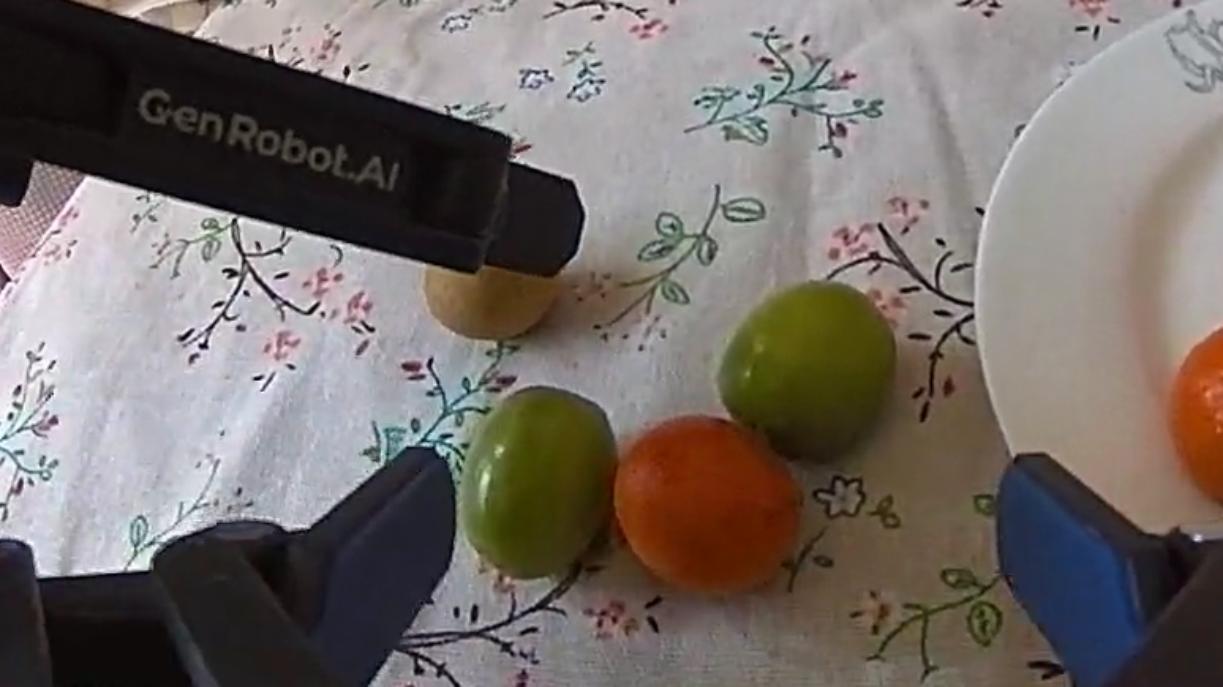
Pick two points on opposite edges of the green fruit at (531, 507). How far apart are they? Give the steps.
Real size ≈ 3.4 cm
Endpoints: (516, 576), (559, 390)
Apparent size = sqrt((559 - 516)^2 + (576 - 390)^2) = 191 px
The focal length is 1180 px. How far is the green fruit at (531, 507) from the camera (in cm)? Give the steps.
Depth = focal length * real size / apparent size = 1180 * 3.4 / 191 = 21.0 cm
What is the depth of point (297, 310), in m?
0.273
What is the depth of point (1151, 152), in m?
0.238
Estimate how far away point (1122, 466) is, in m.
0.184
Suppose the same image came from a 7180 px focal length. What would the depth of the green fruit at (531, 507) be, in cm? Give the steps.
Depth = focal length * real size / apparent size = 7180 * 3.4 / 191 = 127.8 cm
